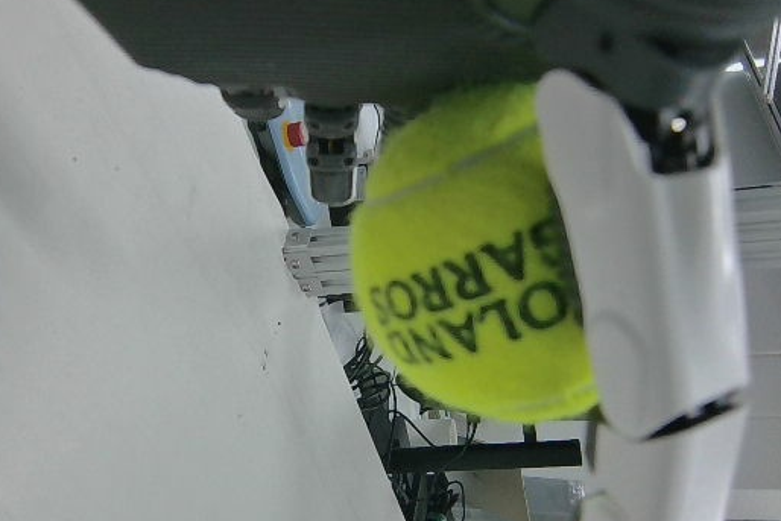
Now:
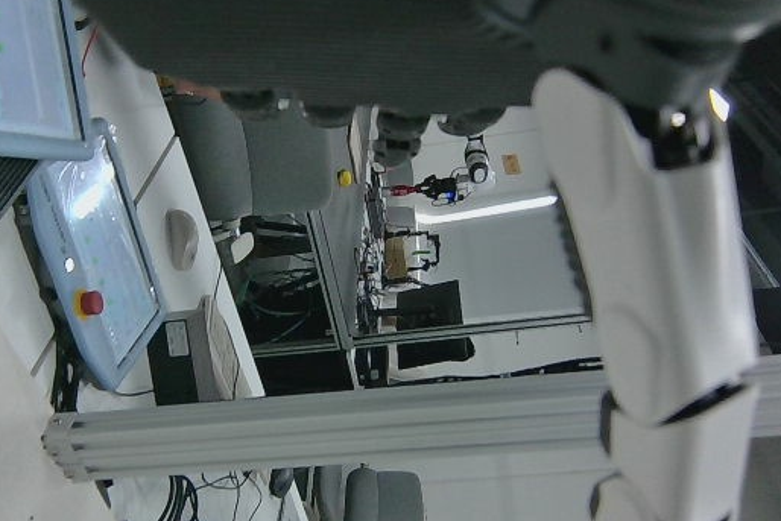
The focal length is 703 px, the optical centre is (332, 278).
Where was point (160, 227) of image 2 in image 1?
hidden
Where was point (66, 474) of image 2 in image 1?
[301, 287]
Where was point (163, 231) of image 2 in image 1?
hidden
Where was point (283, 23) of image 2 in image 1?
on the gripper
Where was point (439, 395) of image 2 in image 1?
hidden
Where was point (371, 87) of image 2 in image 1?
on the gripper
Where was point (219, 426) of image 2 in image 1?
hidden
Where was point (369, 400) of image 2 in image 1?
hidden
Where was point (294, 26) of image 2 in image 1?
on the gripper
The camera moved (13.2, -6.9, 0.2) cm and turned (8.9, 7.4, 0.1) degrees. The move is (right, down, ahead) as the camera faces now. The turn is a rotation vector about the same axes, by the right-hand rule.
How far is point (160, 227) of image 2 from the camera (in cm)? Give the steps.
Match in image 1: hidden, so can't triangulate
Estimated depth ≈ 113.9 cm
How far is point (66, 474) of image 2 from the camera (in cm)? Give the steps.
Match in image 1: (301, 287)
Lens distortion: small
Without the rotation = (301, 287) rotated by (-8.9, -7.4, -0.1) degrees = (208, 399)
Disparity in x = 208 − 66 = 142 px
Pixels from centre = 208 − 332 = -124 px
Depth = (focal length × move right − pixels from centre × move ahead) / disparity = (703 × 13.2 − (-124) × 0.2) / 142 = (9279.6 − (-24.8)) / 142 = 9304.4 / 142 = 65.5 cm
